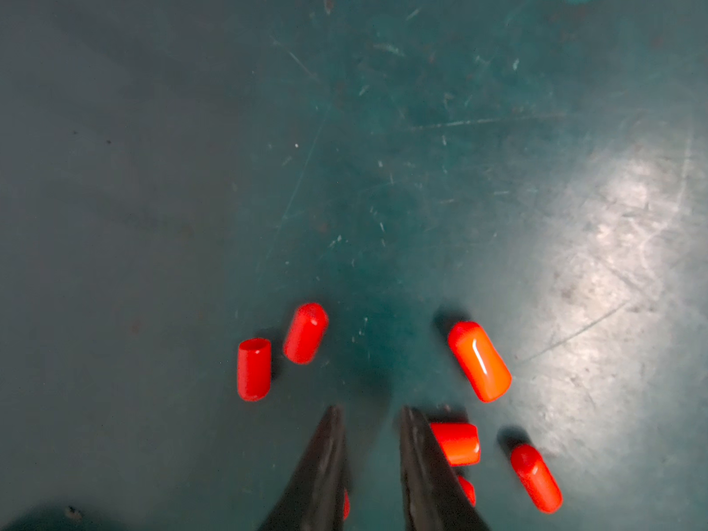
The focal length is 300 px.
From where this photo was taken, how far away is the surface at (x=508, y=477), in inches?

4.0 inches

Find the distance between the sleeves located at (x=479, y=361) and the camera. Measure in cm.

8.9 centimetres

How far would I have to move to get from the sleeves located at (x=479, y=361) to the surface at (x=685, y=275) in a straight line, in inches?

2.6 inches

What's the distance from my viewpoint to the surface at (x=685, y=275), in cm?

8.2 centimetres

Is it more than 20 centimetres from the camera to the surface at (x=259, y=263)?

Nope

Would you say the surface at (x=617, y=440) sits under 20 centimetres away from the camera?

Yep

